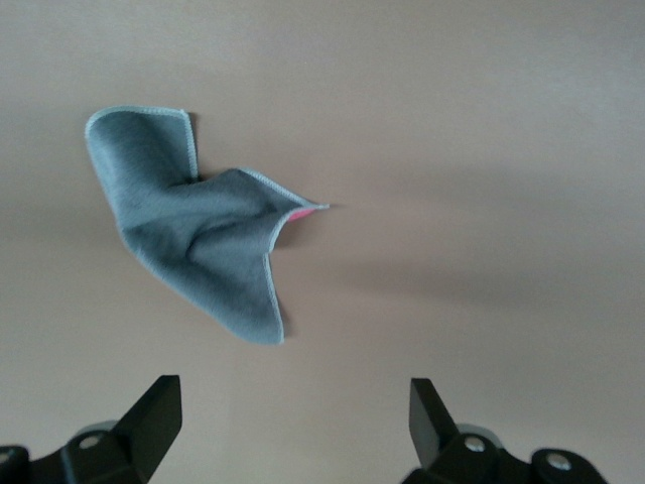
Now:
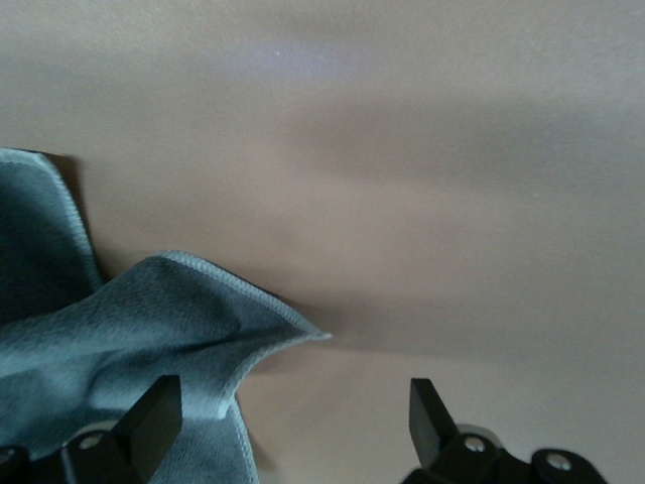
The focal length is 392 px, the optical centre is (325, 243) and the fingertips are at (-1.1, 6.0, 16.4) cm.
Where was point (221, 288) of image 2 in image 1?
[267, 190]
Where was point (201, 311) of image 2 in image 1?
[257, 198]
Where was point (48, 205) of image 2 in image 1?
[178, 139]
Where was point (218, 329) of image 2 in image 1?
[265, 211]
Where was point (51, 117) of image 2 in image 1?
[188, 92]
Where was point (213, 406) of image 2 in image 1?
[263, 243]
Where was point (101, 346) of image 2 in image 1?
[206, 208]
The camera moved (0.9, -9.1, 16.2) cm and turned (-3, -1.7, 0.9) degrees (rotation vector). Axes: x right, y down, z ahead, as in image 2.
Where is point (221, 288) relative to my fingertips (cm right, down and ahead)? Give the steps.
In image 1: (267, 190)
Lens distortion: small
Without the rotation = (267, 190) rotated by (3, 1.7, -0.9) degrees = (277, 170)
Parallax in y = 170 − 288 = -118 px
Pixels from centre = 170 − 243 = -73 px
Depth = (focal length × move down − pixels from centre × move ahead) ÷ parallax = (392 × (-9.1) − (-73) × 16.2) ÷ (-118) = (-3567.2 − (-1182.6)) ÷ (-118) = -2384.6 ÷ (-118) = 20.2 cm
Right of the camera = (x − centre x) × depth ÷ focal length = (221 − 325) × 20.2 ÷ 392 = -5.4 cm
Down from the camera = (y − centre y) × depth ÷ focal length = (288 − 243) × 20.2 ÷ 392 = 2.3 cm
Offset = (right, down, depth) − fingertips = (-5.4, 2.3, 20.2) − (-1.1, 6.0, 16.4) = (-4.3, -3.7, 3.8) cm
Is that point where the fingertips would close? no
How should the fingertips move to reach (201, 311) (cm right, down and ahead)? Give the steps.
In image 1: (257, 198)
Lens distortion: small
Without the rotation = (257, 198) rotated by (3, 1.7, -0.9) degrees = (268, 178)
Parallax in y = 178 − 311 = -133 px
Pixels from centre = 178 − 243 = -65 px
Depth = (focal length × move down − pixels from centre × move ahead) ÷ parallax = (392 × (-9.1) − (-65) × 16.2) ÷ (-133) = (-3567.2 − (-1053)) ÷ (-133) = -2514.2 ÷ (-133) = 18.9 cm
Right of the camera = (x − centre x) × depth ÷ focal length = (201 − 325) × 18.9 ÷ 392 = -6.0 cm
Down from the camera = (y − centre y) × depth ÷ focal length = (311 − 243) × 18.9 ÷ 392 = 3.3 cm
Offset = (right, down, depth) − fingertips = (-6.0, 3.3, 18.9) − (-1.1, 6.0, 16.4) = (-4.9, -2.7, 2.5) cm
Is that point where the fingertips would close? no
